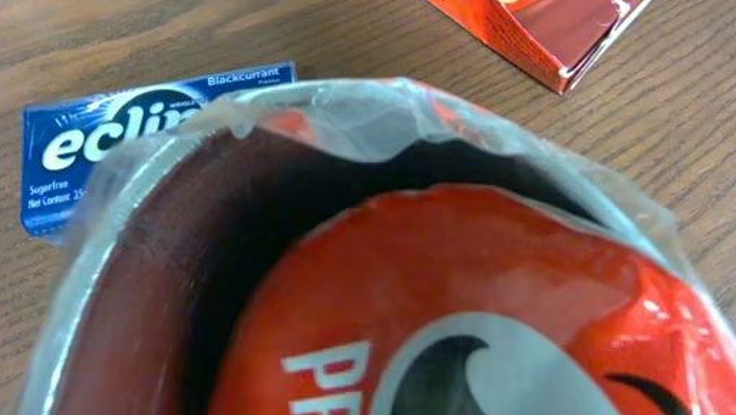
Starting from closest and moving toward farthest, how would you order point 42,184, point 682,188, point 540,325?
point 540,325, point 42,184, point 682,188

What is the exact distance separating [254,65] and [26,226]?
8.4cm

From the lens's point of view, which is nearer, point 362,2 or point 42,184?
point 42,184

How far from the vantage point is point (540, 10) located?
0.138 meters

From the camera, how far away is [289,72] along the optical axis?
0.448ft

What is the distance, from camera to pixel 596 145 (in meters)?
0.160

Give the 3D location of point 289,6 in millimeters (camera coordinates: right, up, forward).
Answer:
(-29, 75, 172)

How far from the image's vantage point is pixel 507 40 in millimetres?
155

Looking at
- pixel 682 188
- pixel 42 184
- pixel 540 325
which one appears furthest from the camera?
pixel 682 188

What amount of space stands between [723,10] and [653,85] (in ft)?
0.182

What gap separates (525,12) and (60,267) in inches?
6.26

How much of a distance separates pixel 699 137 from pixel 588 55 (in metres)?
0.066

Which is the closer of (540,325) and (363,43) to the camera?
(540,325)

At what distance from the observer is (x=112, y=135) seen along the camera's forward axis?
12.8 cm

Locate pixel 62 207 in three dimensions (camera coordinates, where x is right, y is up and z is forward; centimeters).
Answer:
(-7.9, 0.0, 12.3)

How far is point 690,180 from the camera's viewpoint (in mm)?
158

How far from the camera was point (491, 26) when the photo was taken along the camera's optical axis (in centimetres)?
15.7

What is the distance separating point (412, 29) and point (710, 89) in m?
0.117

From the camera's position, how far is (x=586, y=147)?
160mm

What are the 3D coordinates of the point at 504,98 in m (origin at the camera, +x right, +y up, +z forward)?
(0.049, 0.039, 0.164)

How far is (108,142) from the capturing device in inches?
5.02

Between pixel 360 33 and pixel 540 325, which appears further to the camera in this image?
pixel 360 33

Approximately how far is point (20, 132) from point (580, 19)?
17.7 centimetres
